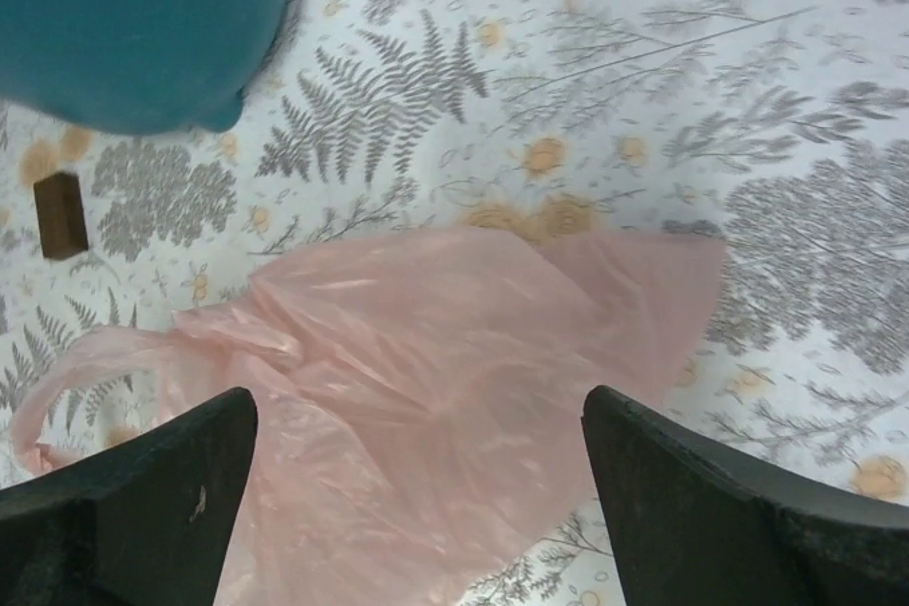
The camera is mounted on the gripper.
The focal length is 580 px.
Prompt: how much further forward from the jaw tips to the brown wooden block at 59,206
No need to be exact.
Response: 25 cm

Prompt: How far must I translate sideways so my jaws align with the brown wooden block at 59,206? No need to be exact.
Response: 26 cm to the left

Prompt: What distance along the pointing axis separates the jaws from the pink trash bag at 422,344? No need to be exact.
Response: 11 cm

